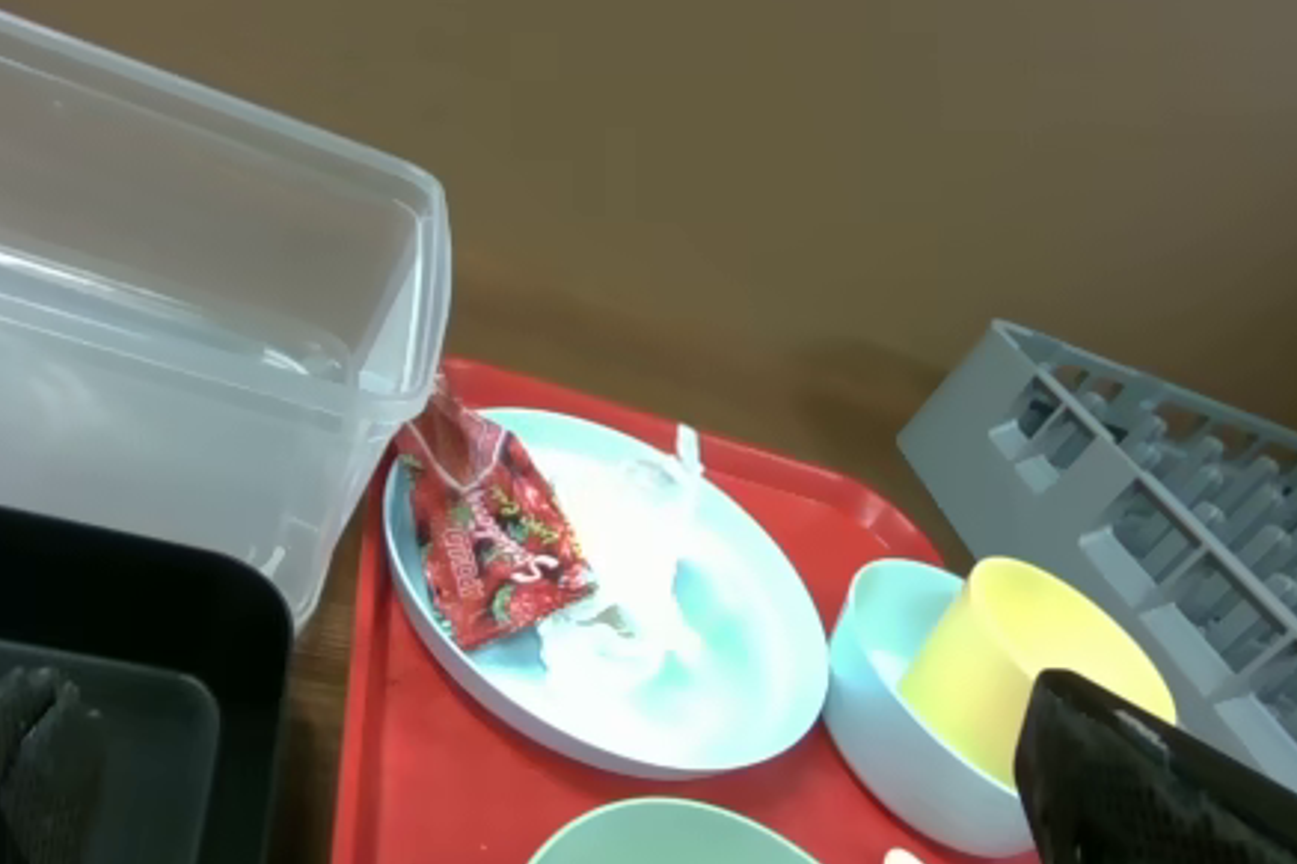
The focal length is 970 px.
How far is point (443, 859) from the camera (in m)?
0.27
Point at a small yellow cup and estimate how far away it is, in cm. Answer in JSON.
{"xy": [1022, 627], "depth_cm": 34.1}
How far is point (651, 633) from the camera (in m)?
0.36
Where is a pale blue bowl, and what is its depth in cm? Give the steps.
Position in the image: (930, 788)
Endpoints: (868, 564), (946, 845)
Span in the image = √((946 − 868)² + (845 − 564)²) = 292 px
Actual span ≈ 10.5 cm
Distance from the camera = focal length × actual span ÷ span in the image = 970 × 10.5 ÷ 292 = 34.9 cm
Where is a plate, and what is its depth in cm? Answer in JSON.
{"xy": [713, 717], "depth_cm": 34.8}
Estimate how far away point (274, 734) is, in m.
0.24
